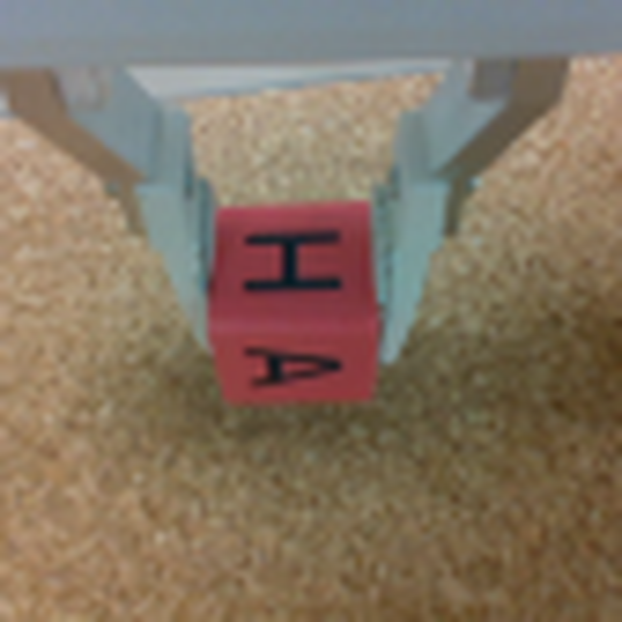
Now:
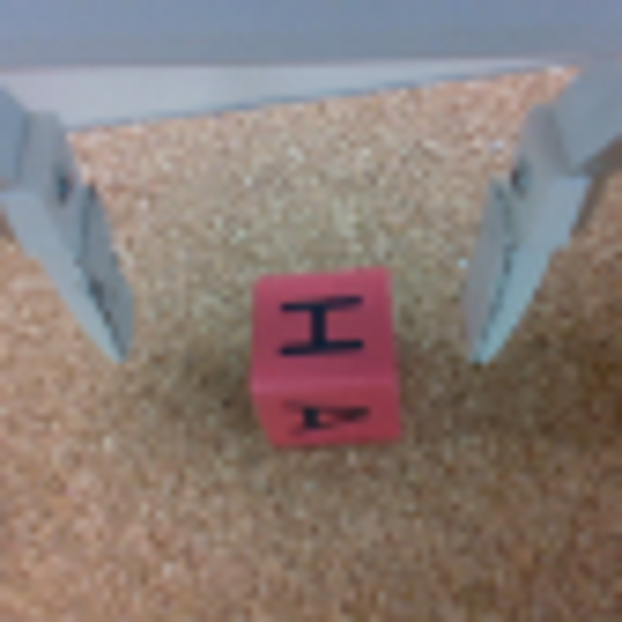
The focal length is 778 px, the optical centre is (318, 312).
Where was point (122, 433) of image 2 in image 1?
[118, 402]
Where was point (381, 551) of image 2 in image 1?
[381, 522]
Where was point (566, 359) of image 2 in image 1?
[579, 336]
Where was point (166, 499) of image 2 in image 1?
[160, 468]
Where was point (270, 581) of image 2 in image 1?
[263, 551]
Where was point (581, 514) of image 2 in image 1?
[594, 491]
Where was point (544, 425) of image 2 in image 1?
[554, 402]
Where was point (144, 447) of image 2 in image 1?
[139, 417]
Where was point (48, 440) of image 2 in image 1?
[43, 407]
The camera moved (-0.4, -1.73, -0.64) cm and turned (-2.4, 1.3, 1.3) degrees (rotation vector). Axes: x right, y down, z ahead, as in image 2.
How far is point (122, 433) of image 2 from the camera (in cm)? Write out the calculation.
Same point in image 1: (118, 402)
Lens distortion: small
With the camera's turn undone = (118, 402) rotated by (2.4, -1.3, -1.3) degrees = (102, 374)
Disparity in y = 374 − 433 = -59 px
Pixels from centre = 374 − 312 = 62 px
Depth = (focal length × move down − pixels from centre × move ahead) ÷ disparity = (778 × (-1.73) − 62 × (-0.64)) ÷ (-59) = (-1345.94 − (-39.68)) ÷ (-59) = -1306.26 ÷ (-59) = 22.1 cm
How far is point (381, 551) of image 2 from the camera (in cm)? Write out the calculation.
Same point in image 1: (381, 522)
Lens distortion: small
With the camera's turn undone = (381, 522) rotated by (2.4, -1.3, -1.3) degrees = (367, 486)
Disparity in y = 486 − 551 = -65 px
Pixels from centre = 486 − 312 = 174 px
Depth = (focal length × move down − pixels from centre × move ahead) ÷ disparity = (778 × (-1.73) − 174 × (-0.64)) ÷ (-65) = (-1345.94 − (-111.36)) ÷ (-65) = -1234.58 ÷ (-65) = 19.0 cm
